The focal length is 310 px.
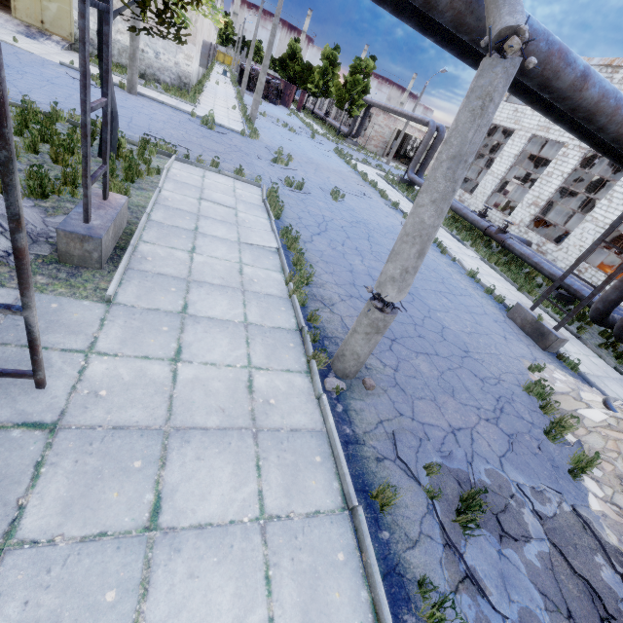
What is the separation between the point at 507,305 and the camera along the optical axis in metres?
11.5

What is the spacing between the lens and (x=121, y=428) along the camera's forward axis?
130 inches

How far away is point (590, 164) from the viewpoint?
3081cm

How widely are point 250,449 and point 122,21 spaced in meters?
25.9

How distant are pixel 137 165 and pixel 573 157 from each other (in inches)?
954

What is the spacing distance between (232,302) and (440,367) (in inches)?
178

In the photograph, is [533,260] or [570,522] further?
[533,260]

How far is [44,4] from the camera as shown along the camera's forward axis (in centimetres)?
1730

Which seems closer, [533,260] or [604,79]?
[604,79]

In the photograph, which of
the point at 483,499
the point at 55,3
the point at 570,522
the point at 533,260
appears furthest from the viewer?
the point at 55,3

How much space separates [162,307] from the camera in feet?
16.1

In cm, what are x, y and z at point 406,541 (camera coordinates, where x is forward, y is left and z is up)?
(350, -107, -259)

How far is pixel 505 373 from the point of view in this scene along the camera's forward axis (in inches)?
297

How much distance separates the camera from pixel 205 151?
1270 cm

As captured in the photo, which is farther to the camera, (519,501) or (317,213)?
(317,213)

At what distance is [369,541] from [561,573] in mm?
2803

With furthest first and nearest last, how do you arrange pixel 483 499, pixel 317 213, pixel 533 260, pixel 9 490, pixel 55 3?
pixel 55 3 → pixel 533 260 → pixel 317 213 → pixel 483 499 → pixel 9 490

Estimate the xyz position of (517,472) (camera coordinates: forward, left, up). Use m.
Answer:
(5.04, -3.33, -2.60)

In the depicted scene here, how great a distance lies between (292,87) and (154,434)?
57.1 meters

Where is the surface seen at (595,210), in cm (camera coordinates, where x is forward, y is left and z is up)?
(1778, -1620, 575)

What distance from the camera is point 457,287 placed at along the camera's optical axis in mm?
11281

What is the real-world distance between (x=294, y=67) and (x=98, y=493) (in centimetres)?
7380

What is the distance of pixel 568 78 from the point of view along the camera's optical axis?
188 inches
